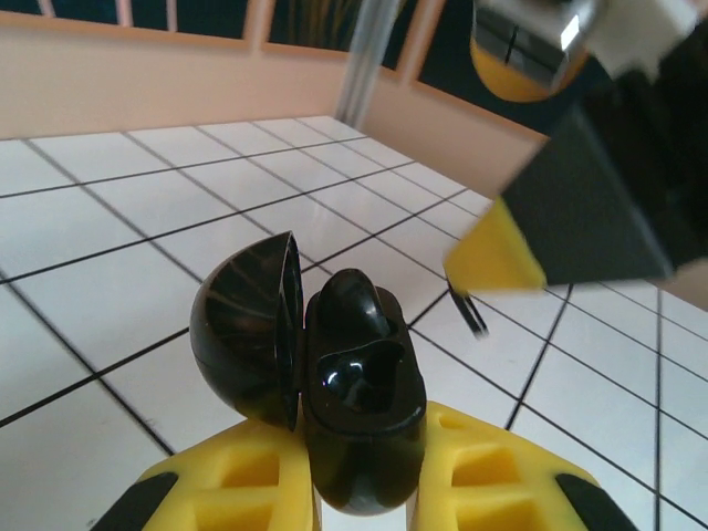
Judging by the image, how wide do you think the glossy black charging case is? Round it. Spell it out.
Five centimetres.
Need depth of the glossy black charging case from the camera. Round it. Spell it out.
Seven centimetres.
